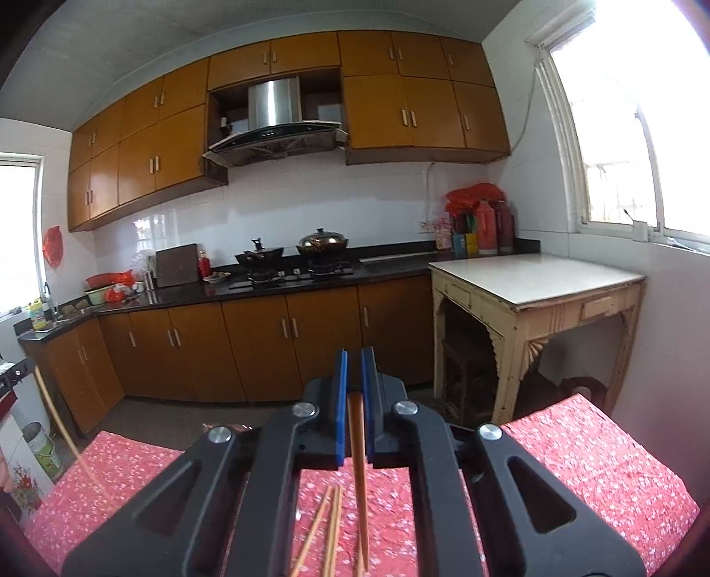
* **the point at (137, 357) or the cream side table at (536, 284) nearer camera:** cream side table at (536, 284)
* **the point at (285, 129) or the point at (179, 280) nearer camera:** point at (285, 129)
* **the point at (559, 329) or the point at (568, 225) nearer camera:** point at (559, 329)
